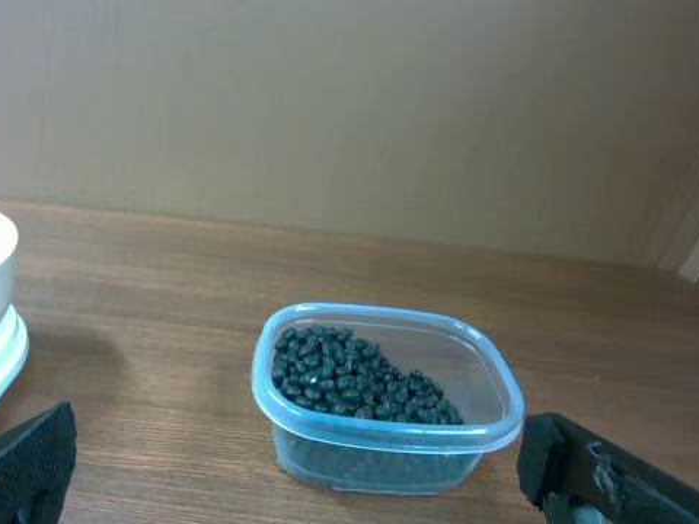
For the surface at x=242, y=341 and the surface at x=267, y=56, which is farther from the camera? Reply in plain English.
Out of the surface at x=242, y=341 and the surface at x=267, y=56, the one further from the camera is the surface at x=267, y=56.
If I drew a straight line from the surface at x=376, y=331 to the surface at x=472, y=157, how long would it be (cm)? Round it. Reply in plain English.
Straight-line distance, the surface at x=376, y=331 to the surface at x=472, y=157: 35 centimeters.
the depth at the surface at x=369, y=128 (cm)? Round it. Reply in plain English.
The z-distance from the camera to the surface at x=369, y=128 is 59 centimeters.
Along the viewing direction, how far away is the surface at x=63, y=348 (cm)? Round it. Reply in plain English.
From the lens, the surface at x=63, y=348 is about 36 centimeters away.
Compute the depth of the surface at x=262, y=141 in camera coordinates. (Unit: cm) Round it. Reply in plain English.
The surface at x=262, y=141 has a depth from the camera of 58 centimeters.
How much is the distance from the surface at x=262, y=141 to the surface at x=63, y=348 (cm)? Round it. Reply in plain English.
The distance of the surface at x=262, y=141 from the surface at x=63, y=348 is about 34 centimeters.
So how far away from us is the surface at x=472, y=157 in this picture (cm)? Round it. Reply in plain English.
In this image, the depth of the surface at x=472, y=157 is roughly 61 centimeters.
